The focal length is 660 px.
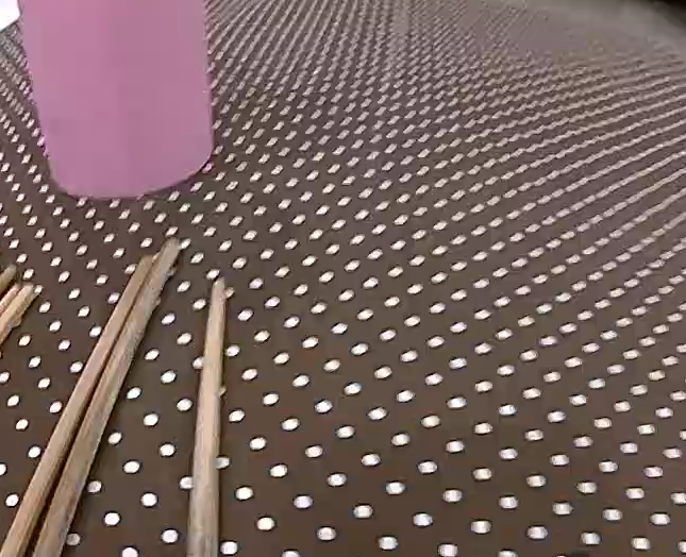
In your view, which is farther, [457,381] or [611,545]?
[457,381]

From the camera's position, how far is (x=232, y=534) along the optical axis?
17.2 centimetres

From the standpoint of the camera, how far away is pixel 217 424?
0.648 ft

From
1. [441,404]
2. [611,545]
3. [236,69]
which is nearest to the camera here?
[611,545]

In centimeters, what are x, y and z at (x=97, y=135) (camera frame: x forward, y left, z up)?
(28.1, 11.0, 6.8)

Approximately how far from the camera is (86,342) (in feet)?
0.737

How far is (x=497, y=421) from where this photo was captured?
20.9 cm

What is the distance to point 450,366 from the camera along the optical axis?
0.745ft

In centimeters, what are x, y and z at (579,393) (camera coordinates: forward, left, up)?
(22.1, -8.4, -3.9)

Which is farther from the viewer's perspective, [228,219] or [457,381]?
[228,219]

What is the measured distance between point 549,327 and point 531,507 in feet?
0.273

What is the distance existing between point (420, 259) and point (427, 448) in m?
0.095

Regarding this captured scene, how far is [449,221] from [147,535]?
190 mm

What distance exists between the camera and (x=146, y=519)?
173 mm

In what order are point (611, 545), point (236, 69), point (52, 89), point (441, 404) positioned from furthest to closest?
point (236, 69) → point (52, 89) → point (441, 404) → point (611, 545)

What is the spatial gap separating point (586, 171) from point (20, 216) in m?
0.292

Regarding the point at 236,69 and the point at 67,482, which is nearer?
the point at 67,482

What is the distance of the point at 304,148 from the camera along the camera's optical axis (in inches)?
13.25

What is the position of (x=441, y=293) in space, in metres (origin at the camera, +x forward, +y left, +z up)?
(0.256, -0.039, -0.005)

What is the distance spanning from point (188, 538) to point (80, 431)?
0.053 m

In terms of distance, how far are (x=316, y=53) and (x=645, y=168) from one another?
22.9cm

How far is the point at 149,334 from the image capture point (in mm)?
230

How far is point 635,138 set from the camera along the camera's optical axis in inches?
15.39
